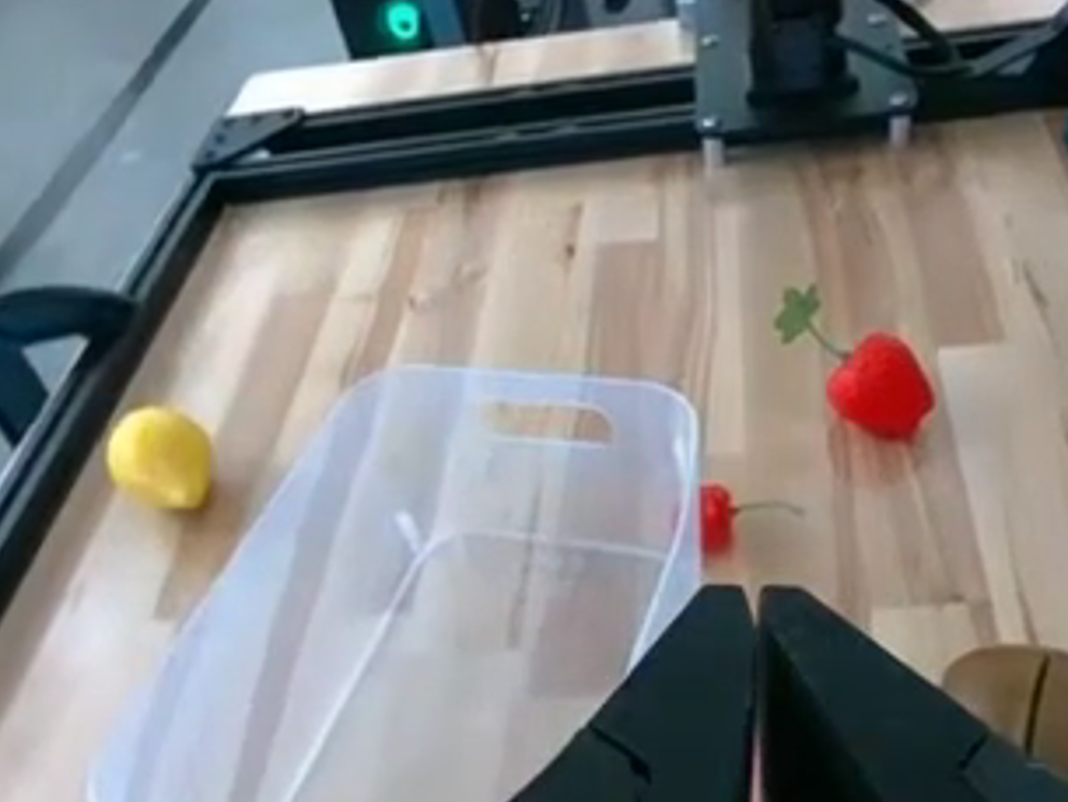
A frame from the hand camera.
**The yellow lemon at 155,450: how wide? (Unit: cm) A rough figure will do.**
Just about 5 cm.

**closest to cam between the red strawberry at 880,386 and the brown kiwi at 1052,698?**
I'd say the brown kiwi.

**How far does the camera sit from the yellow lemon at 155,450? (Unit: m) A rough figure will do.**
Roughly 0.50 m.

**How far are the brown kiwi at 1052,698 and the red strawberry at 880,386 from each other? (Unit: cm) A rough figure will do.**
My estimate is 17 cm.

